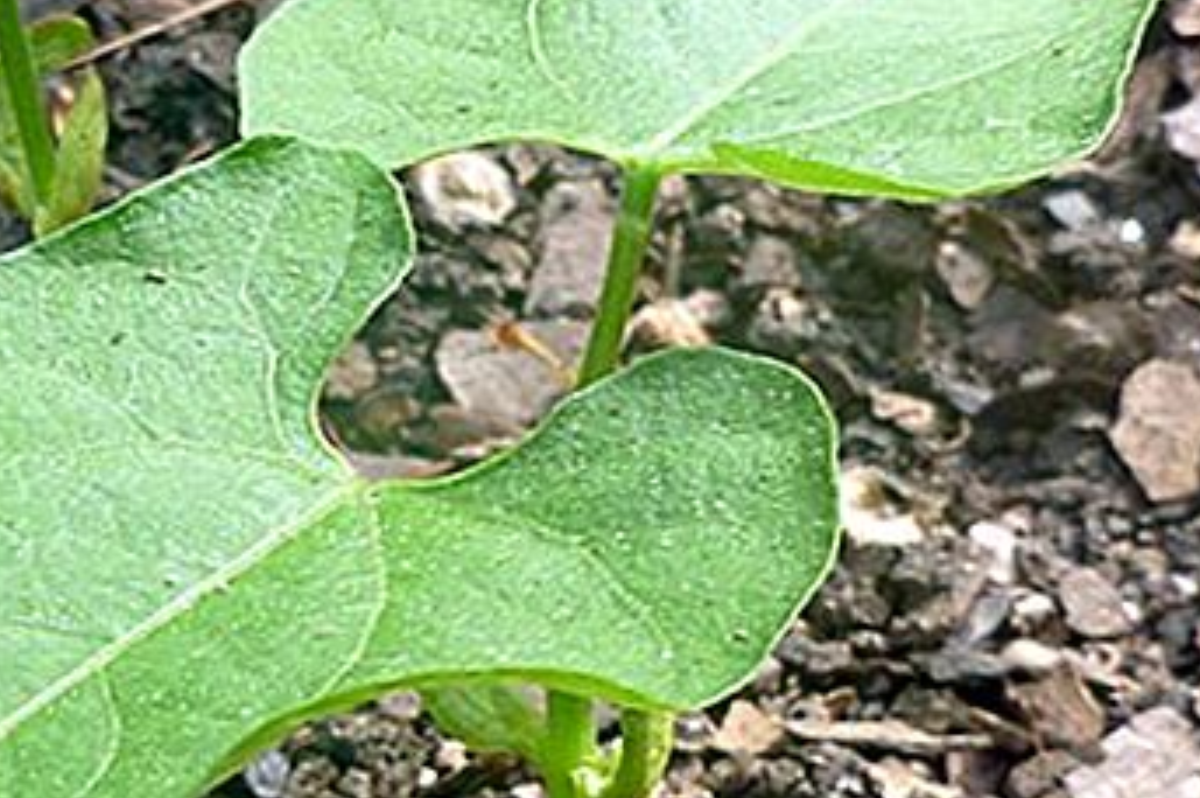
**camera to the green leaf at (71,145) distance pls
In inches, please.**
Roughly 12.6 inches from the viewpoint.

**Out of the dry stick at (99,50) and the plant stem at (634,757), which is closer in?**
The plant stem is closest.

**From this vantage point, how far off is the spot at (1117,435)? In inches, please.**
Its depth is about 14.3 inches.

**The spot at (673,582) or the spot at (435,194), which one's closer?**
the spot at (673,582)

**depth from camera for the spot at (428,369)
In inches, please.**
The spot at (428,369) sits about 14.5 inches away.

